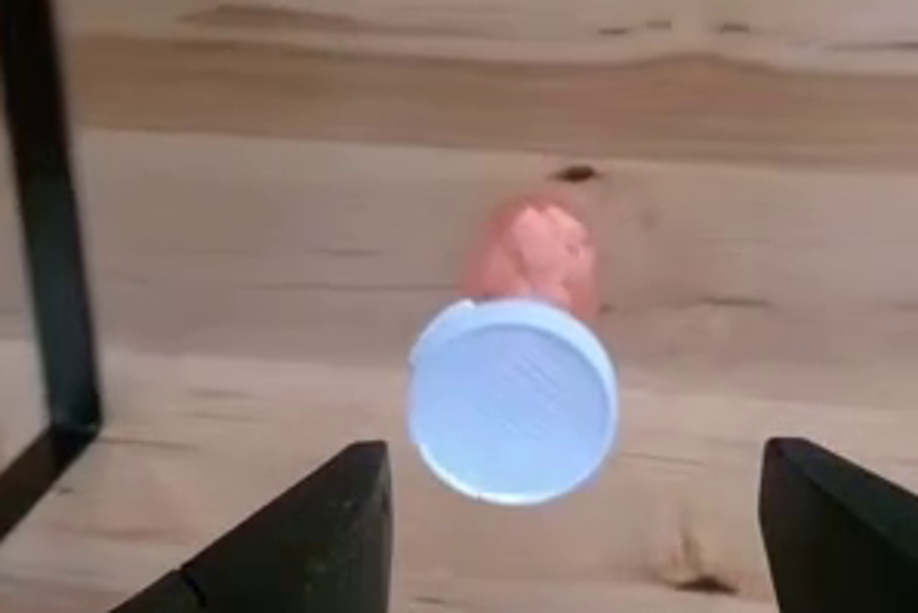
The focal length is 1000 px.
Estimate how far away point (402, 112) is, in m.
0.177
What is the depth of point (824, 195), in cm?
17.8
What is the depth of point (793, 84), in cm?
17.1
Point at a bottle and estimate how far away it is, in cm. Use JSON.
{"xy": [515, 398], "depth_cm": 12.4}
